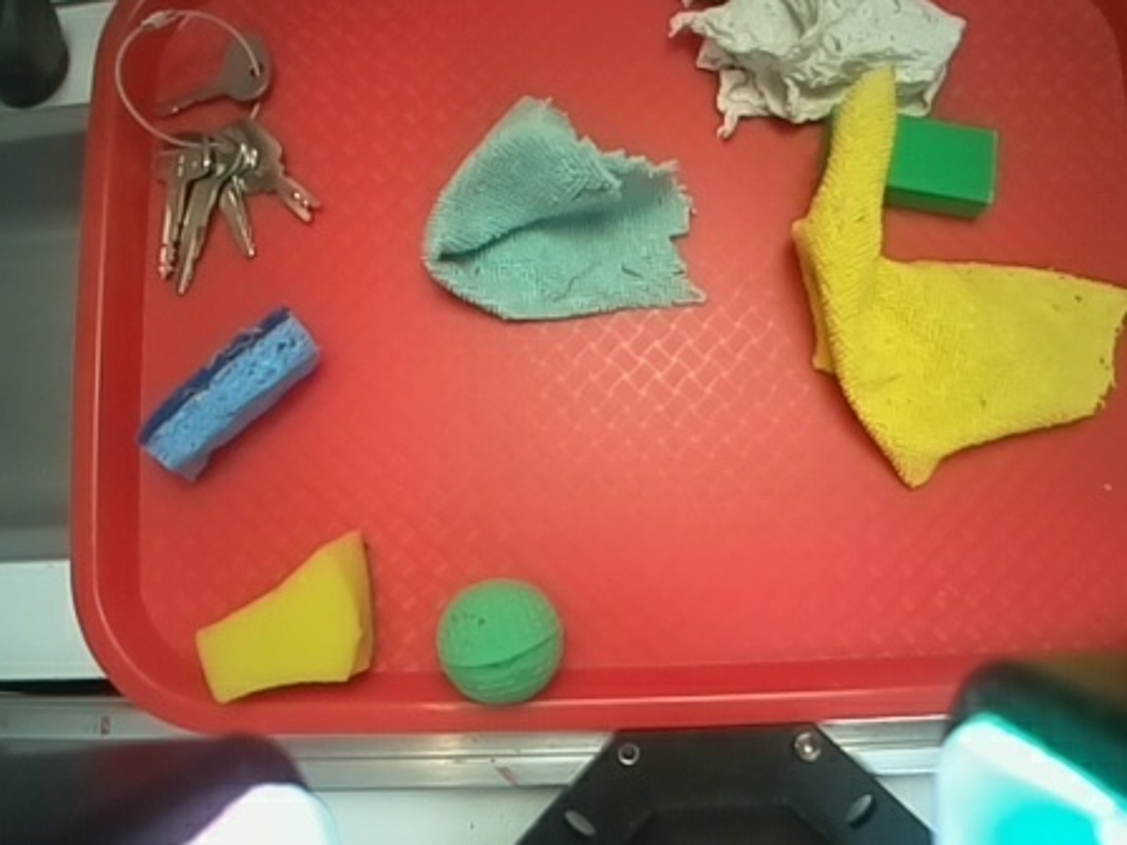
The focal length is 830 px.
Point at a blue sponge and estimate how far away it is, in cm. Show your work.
Location: (227, 388)
Endpoints: (156, 460), (303, 327)
Span in pixels = √((303 - 156)² + (460 - 327)²) = 198 px
Actual span ≈ 6.8 cm
Distance = focal length · actual span / span in pixels = 830 · 6.8 / 198 = 28.5 cm
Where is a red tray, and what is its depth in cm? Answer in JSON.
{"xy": [642, 557], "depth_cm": 29.0}
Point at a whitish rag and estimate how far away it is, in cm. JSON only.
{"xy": [808, 26], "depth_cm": 28.4}
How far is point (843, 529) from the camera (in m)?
0.292
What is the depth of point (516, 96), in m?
0.305
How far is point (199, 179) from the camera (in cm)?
30.0
